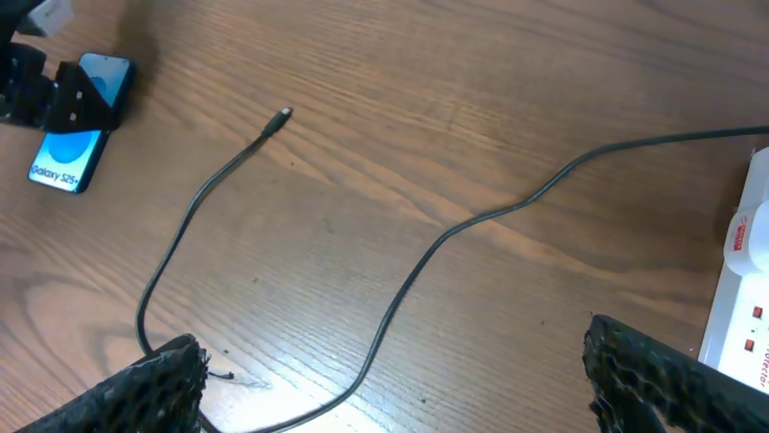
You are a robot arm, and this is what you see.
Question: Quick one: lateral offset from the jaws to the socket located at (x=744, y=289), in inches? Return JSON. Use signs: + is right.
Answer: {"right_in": 9}

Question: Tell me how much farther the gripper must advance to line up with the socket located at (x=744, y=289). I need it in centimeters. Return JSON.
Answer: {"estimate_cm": 14}

